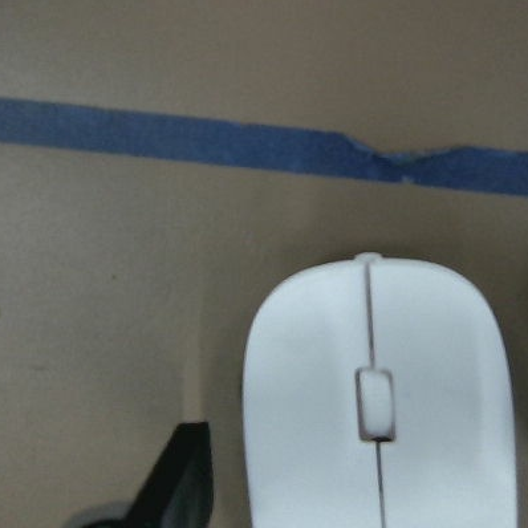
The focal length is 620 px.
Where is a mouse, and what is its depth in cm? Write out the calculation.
Location: (380, 414)
Opposite edges: (243, 390), (511, 390)
Apparent size = 511 - 243 = 268 px
Physical size ≈ 5.5 cm
Depth = focal length * physical size / apparent size = 620 * 5.5 / 268 = 12.7 cm
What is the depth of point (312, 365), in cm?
12.6
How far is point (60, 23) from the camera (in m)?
0.13
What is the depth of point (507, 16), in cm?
12.7
